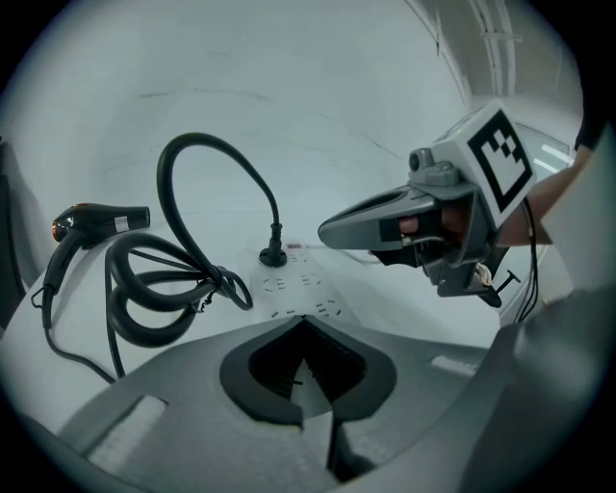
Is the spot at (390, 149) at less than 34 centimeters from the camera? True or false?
false
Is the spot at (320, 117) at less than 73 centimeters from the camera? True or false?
true
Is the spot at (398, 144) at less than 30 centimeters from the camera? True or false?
false
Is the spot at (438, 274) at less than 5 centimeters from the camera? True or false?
false
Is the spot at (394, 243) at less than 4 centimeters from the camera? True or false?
false
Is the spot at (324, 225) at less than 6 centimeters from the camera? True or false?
false
